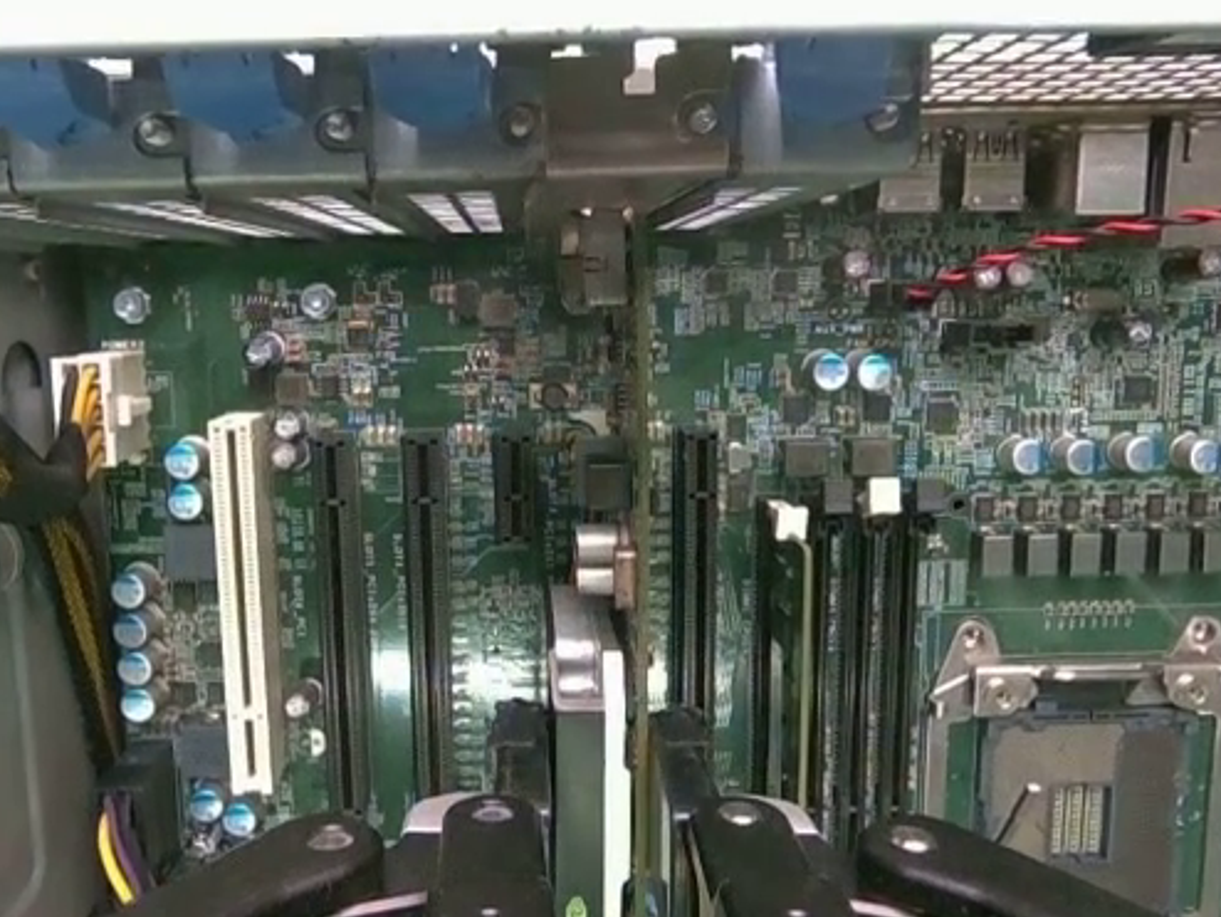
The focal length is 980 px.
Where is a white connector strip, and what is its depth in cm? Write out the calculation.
Position in the image: (245, 601)
Endpoints: (238, 411), (259, 793)
Span in pixels = √((259 - 238)² + (793 - 411)²) = 383 px
Physical span ≈ 8.7 cm
Distance = focal length · physical span / span in pixels = 980 · 8.7 / 383 = 22.3 cm
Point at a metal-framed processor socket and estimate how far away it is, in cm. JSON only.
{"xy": [1088, 747], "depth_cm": 23.4}
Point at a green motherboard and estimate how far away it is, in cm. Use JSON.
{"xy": [465, 349], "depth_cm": 22.2}
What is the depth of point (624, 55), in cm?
10.8
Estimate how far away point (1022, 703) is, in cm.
23.1
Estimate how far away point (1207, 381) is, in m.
0.225
